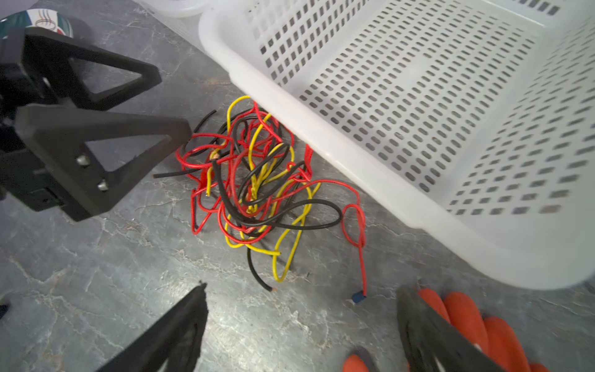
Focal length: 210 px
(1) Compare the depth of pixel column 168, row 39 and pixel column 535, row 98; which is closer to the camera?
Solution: pixel column 535, row 98
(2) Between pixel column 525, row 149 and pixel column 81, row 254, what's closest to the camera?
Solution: pixel column 525, row 149
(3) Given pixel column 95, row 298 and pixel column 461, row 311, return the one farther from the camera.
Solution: pixel column 95, row 298
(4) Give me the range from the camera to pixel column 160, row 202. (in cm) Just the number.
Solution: 22.9
